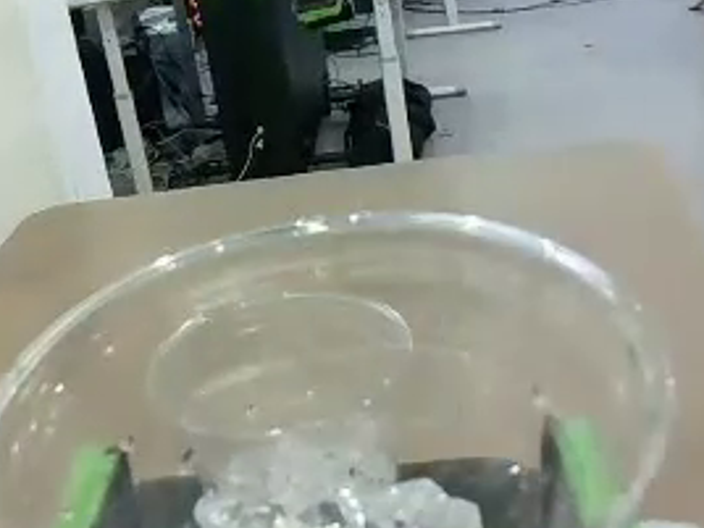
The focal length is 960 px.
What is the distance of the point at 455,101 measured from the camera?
388.3 cm

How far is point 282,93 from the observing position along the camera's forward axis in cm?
306.6

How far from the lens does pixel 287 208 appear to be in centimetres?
81.8

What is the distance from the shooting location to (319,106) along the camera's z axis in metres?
3.41

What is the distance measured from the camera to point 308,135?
325.9 cm

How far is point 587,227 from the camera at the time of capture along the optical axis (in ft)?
2.26

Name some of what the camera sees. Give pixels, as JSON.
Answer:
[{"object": "cup", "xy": [321, 474]}]

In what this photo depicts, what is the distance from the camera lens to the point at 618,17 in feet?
15.26

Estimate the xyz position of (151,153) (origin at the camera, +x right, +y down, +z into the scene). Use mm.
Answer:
(-717, -391, 3357)

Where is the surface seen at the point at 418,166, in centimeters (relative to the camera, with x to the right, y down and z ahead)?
(6.0, -8.5, 84.8)

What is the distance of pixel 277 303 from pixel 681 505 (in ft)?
1.04

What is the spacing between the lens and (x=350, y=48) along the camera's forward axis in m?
4.14

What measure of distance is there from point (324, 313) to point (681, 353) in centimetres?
40.3

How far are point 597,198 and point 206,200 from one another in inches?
13.93
